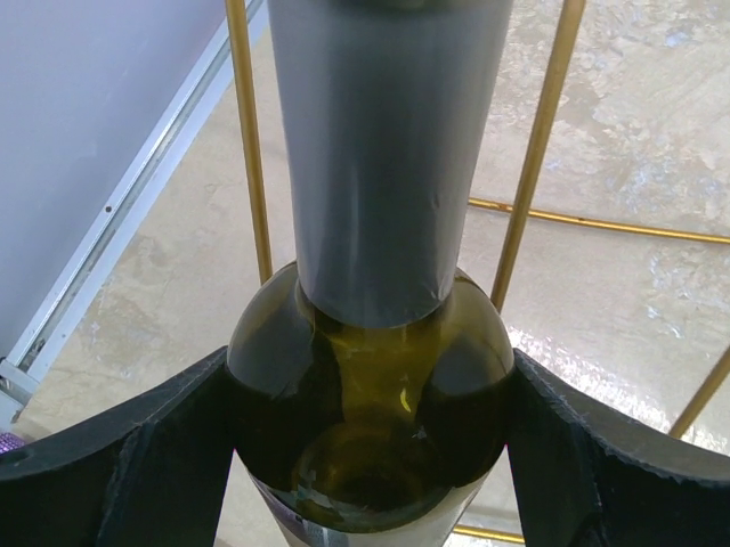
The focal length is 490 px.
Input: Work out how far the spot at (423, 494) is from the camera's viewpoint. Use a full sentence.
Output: The estimated depth of the spot at (423, 494) from the camera is 10.0cm.
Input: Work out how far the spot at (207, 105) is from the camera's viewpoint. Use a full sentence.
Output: The estimated depth of the spot at (207, 105) from the camera is 35.1cm.
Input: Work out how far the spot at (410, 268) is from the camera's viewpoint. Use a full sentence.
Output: The estimated depth of the spot at (410, 268) from the camera is 8.7cm.
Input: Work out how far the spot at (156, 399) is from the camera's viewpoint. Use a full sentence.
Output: The estimated depth of the spot at (156, 399) from the camera is 10.3cm.
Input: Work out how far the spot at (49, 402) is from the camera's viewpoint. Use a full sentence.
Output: The estimated depth of the spot at (49, 402) from the camera is 32.5cm.
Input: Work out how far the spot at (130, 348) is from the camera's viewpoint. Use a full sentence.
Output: The estimated depth of the spot at (130, 348) from the camera is 32.3cm.
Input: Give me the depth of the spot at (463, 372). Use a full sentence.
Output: Measured from the camera, the spot at (463, 372) is 10.5cm away.
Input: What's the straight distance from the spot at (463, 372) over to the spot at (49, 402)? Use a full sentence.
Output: A straight line from the spot at (463, 372) to the spot at (49, 402) would be 31.9cm long.
